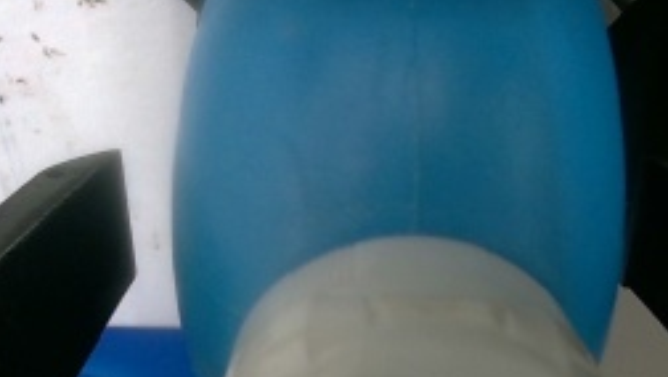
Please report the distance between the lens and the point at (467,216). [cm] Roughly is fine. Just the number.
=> 8
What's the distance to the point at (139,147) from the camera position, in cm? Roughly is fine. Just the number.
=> 30
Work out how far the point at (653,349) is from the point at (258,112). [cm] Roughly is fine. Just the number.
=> 121
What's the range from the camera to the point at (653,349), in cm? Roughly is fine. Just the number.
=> 109
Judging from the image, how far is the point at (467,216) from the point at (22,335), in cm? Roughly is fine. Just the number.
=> 6
